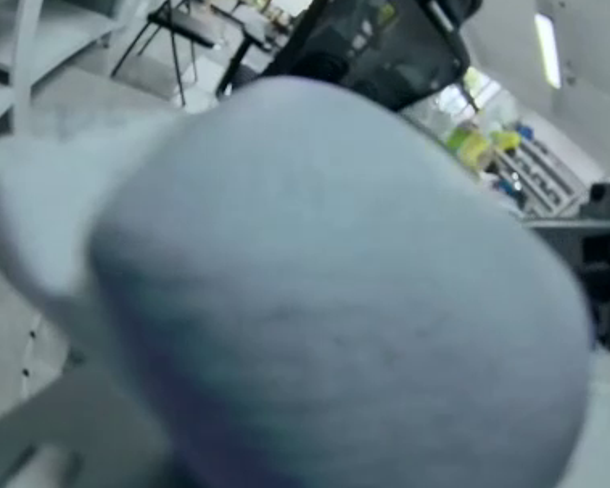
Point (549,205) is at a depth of 252 centimeters.
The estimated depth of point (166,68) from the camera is 126 centimeters.
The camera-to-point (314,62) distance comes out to 54 centimeters.
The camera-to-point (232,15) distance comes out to 328 centimeters.
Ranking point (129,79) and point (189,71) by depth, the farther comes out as point (189,71).
